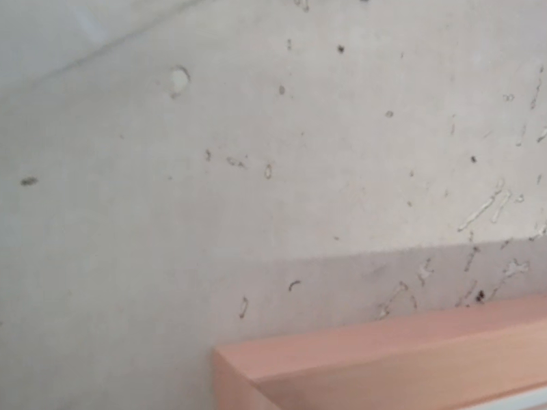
Query: Where along the depth axis is pixel <328, 123>, counting from the camera, in metres? Number only.
Result: 0.103
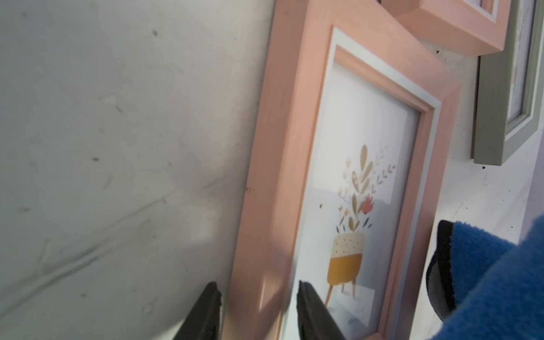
Query: Where along the depth axis is pixel <435, 177>, counting from the camera, in metres? Number only.
Result: 0.165
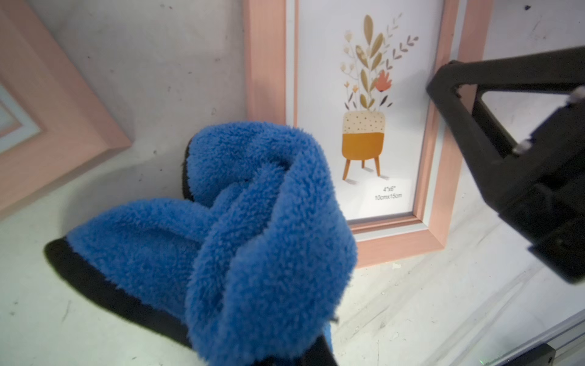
Query: Where along the depth axis is pixel <528, 328>, counting from the camera, in metres? Number only.
Result: 0.264
